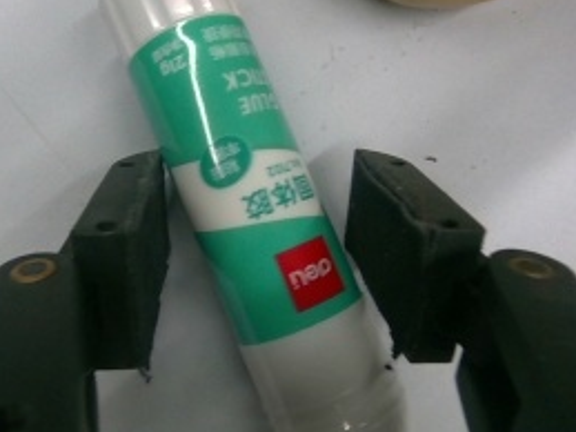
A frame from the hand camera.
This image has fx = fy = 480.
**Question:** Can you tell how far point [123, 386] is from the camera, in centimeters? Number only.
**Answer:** 10.1

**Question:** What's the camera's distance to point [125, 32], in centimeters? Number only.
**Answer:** 9.0

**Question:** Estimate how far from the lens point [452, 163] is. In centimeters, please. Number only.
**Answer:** 11.6

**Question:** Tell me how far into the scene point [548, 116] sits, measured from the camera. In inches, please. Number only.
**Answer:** 4.7

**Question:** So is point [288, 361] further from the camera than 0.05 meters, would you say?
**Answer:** Yes

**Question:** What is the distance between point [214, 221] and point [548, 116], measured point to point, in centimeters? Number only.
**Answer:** 8.5

